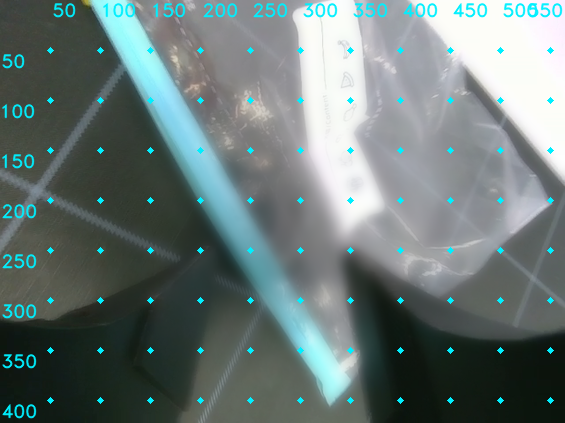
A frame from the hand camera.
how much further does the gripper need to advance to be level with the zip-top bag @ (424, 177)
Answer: Approximately 0.073 m
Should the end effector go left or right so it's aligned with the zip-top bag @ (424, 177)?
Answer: Right
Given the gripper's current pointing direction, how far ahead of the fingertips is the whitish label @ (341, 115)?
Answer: Approximately 0.076 m
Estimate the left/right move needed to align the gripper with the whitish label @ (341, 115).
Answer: 0.033 m right
